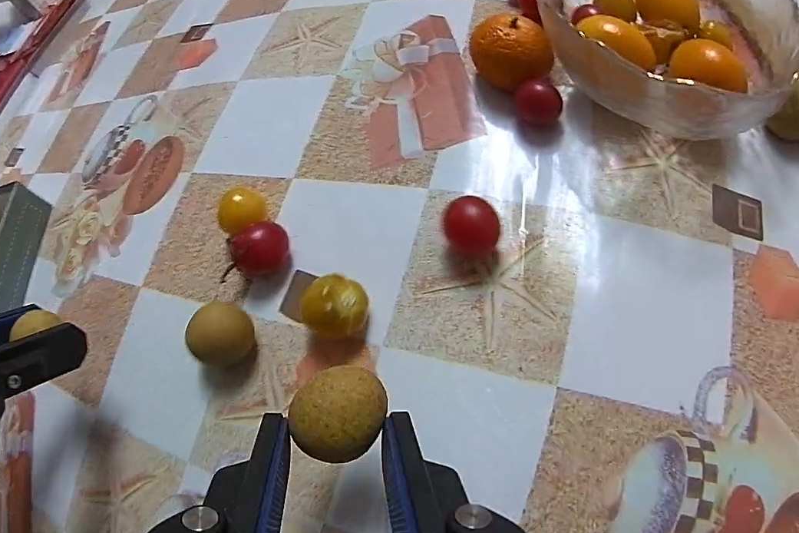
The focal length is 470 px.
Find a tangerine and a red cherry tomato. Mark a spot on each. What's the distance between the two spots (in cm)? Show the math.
Tangerine: at (508, 47), depth ≈ 16.3 cm
Red cherry tomato: at (470, 220), depth ≈ 15.4 cm
Difference in the image plane ≈ 8.1 cm
Depth difference = 16.3 - 15.4 = 0.9 cm
Total distance = √(difference in the image plane² + depth difference²) = √(8.1² + 0.9²) = 8.1 cm
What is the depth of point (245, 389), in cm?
18.3
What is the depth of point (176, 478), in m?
0.18
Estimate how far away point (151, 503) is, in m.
0.18
